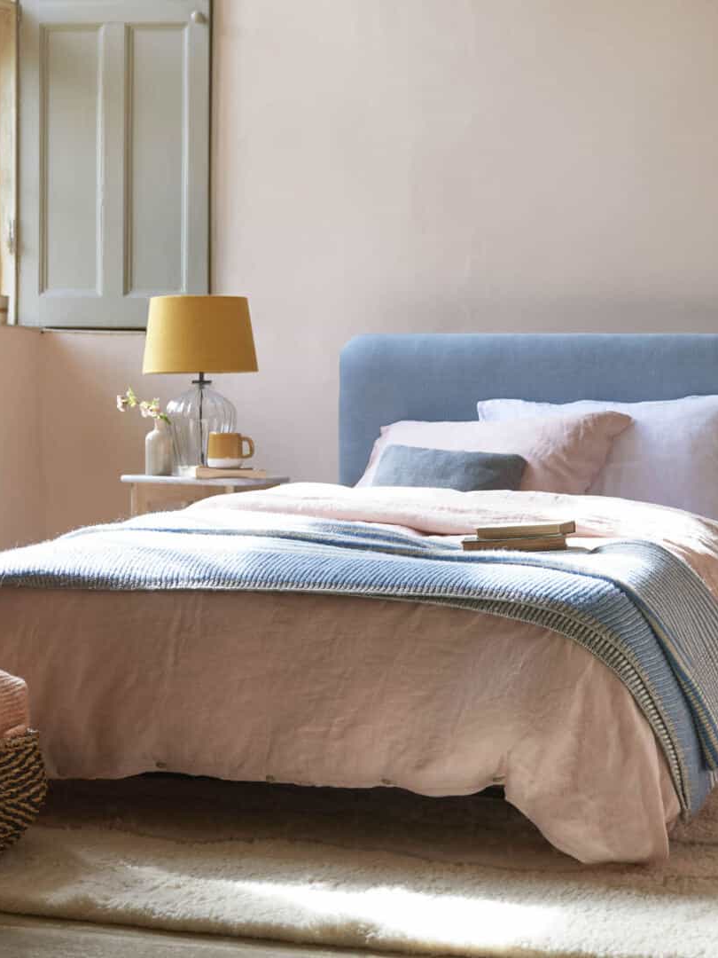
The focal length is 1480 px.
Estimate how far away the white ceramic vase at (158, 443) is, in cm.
490.2
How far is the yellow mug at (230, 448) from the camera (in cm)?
483.6
